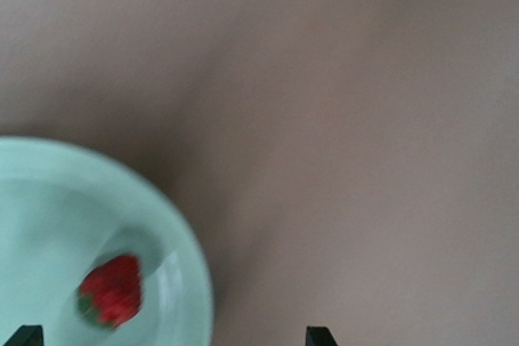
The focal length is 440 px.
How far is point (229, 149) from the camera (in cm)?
25.2
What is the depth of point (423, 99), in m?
0.293
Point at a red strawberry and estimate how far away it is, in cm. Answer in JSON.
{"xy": [111, 294], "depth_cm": 21.5}
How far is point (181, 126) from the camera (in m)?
0.240
